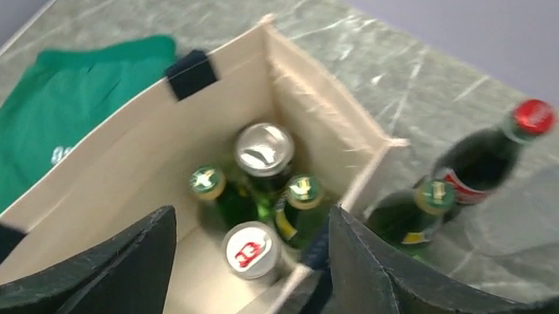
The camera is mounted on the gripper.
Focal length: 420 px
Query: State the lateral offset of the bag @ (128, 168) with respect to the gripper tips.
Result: Maybe 11.0 cm to the left.
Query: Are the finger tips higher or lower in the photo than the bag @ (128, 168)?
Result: The finger tips are lower in the photo.
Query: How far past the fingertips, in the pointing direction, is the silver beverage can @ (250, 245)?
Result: It's 10.5 cm.
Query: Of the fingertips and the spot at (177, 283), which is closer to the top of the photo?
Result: The fingertips are closer to the top edge than the spot at (177, 283).
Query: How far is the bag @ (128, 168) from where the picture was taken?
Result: Looks like 34.9 cm.
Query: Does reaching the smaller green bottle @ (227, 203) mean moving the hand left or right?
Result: That's left.
